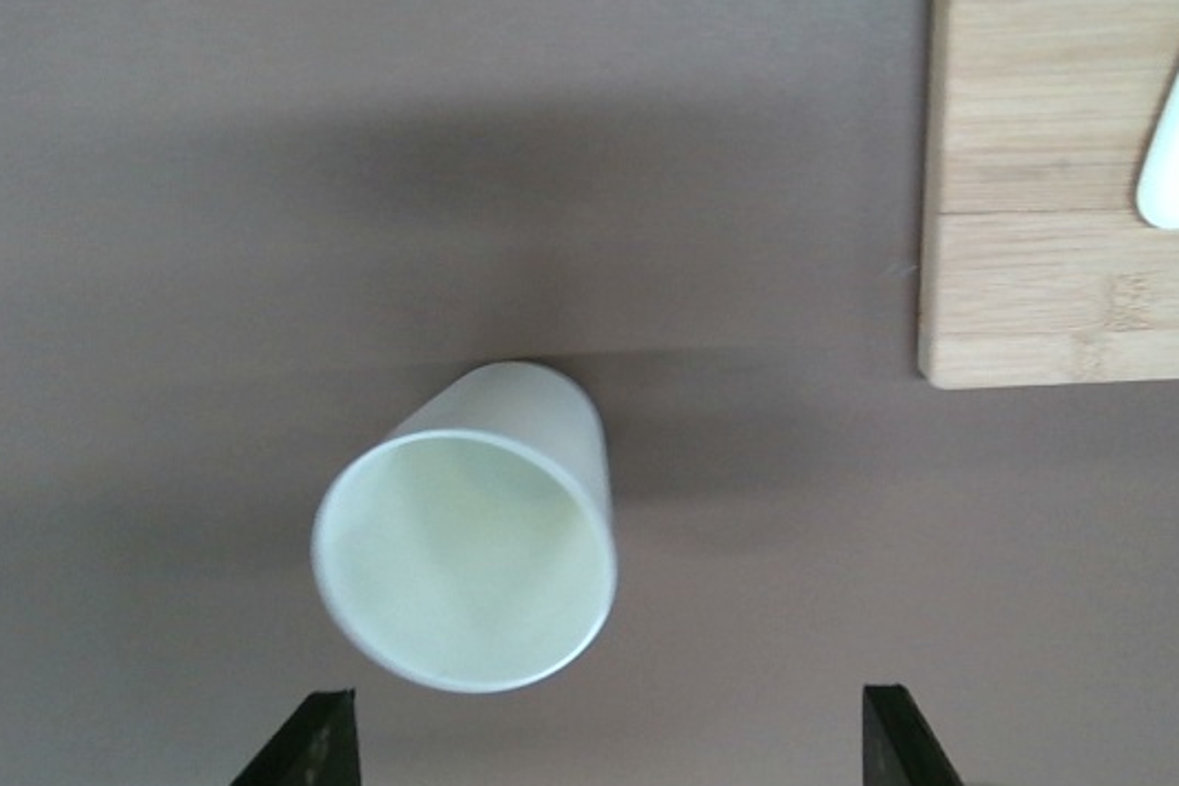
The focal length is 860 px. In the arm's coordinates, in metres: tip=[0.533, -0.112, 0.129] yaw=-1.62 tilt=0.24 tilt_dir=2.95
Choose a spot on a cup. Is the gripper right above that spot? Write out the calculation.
Cup: pixel (501, 474)
Spot straight below the gripper: (642, 429)
Offset right in the image: about -0.047 m
Offset up in the image: about -0.014 m
Image right, in the arm's axes = (cos(yaw), sin(yaw)) = (cos(-1.62), sin(-1.62)) = (-0.049, -0.999)
Image up, in the arm's axes = (-sin(yaw), cos(yaw)) = (0.999, -0.049)
Move = offset right * image right + offset up * image up = -0.047 * (-0.049, -0.999) + (-0.014) * (0.999, -0.049) = (-0.012, 0.048) m
New position = tip + move = (0.533, -0.112) + (-0.012, 0.048) = (0.521, -0.064) m
Distance to move = sqrt((-0.012)^2 + 0.048^2) = 0.049 m
Lined up (within 0.02 m)? 0.049 >= 0.02, so no
